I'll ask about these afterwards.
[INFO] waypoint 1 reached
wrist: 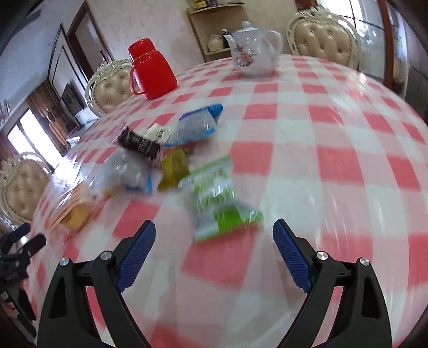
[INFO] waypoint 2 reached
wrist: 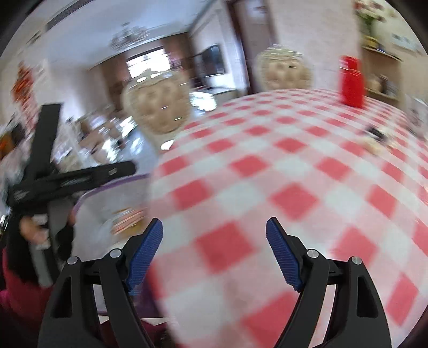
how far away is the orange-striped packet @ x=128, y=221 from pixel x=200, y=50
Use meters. around 4.731 meters
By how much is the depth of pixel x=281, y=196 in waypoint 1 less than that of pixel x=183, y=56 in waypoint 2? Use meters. 3.926 meters
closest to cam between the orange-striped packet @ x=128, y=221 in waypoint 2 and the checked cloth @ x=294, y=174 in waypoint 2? the checked cloth
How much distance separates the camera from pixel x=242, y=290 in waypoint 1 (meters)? around 0.103 meters
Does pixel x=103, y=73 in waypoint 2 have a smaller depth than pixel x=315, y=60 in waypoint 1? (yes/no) no
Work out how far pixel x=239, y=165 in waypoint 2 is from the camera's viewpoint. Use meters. around 0.302 meters
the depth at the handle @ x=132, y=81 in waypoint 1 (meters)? around 0.448 meters
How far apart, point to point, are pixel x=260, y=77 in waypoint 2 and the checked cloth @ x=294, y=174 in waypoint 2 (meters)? around 1.228 meters
